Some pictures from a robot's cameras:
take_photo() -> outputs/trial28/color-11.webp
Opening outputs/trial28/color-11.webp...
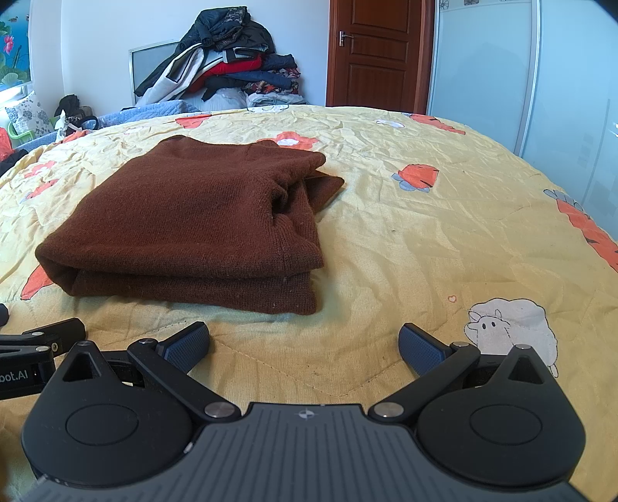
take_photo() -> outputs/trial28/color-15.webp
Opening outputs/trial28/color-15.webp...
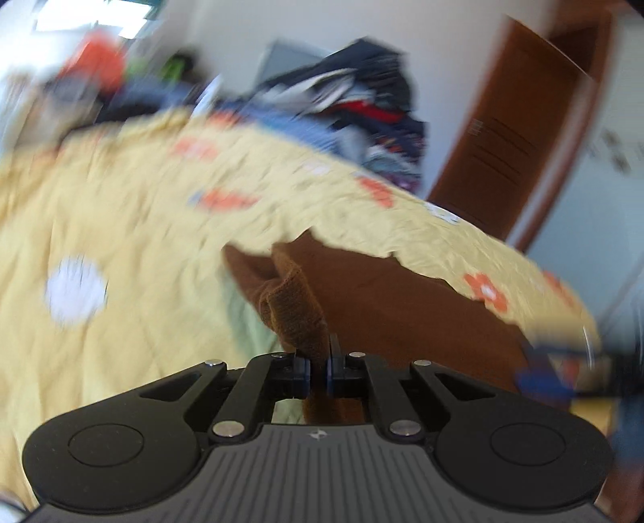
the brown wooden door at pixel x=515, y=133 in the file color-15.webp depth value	75.9 inches
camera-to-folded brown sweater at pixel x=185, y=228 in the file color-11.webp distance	6.4 inches
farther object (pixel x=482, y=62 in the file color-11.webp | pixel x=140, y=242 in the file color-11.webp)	pixel x=482, y=62 in the file color-11.webp
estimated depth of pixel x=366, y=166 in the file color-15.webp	77.1 inches
